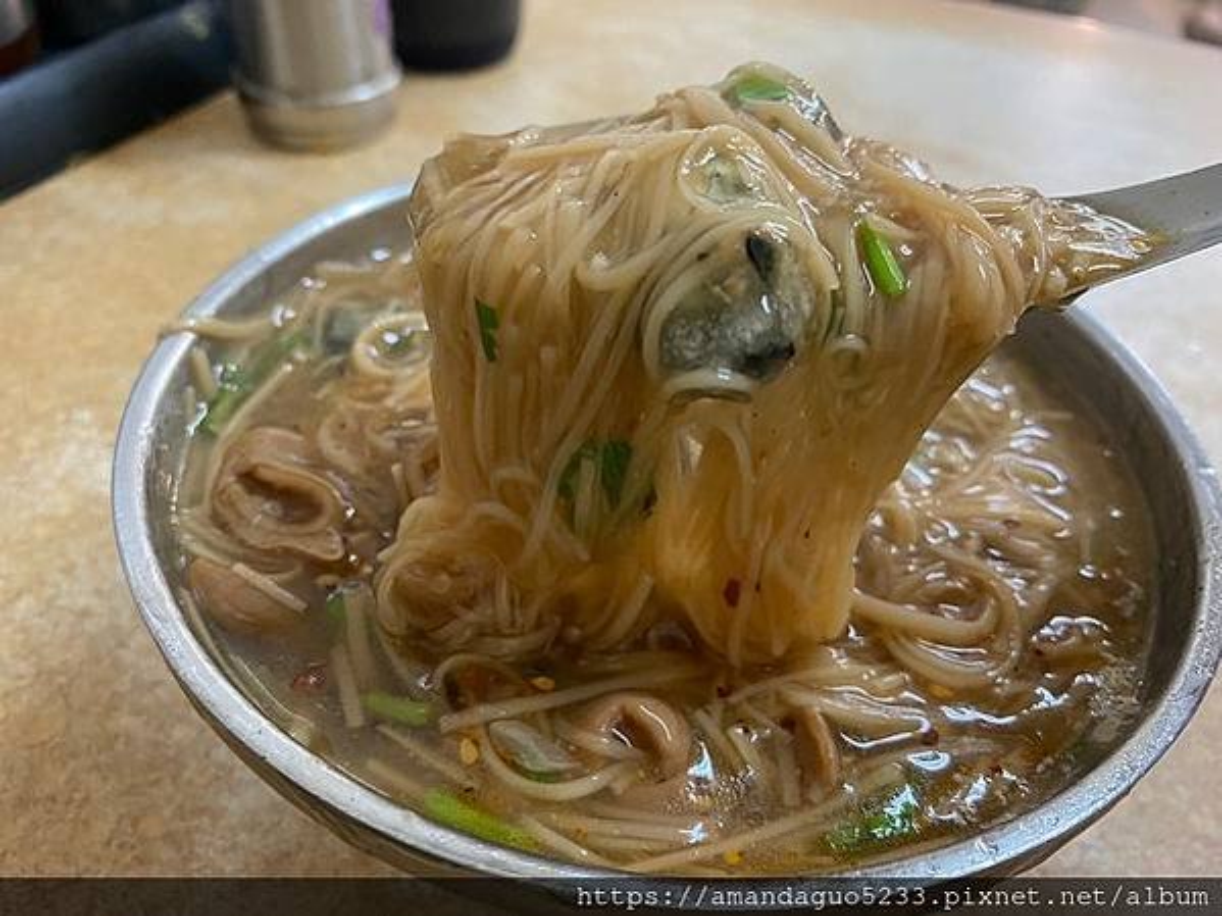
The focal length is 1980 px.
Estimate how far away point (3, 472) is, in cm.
34.7
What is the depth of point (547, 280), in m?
0.26
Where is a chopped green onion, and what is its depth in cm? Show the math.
Position in the image: (474, 821)
Endpoints: (425, 798), (535, 847)
Span in pixels = √((535 - 425)² + (847 - 798)²) = 120 px
Physical span ≈ 1.6 cm
Depth = focal length · physical span / span in pixels = 1980 · 1.6 / 120 = 26.4 cm
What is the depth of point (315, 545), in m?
0.30
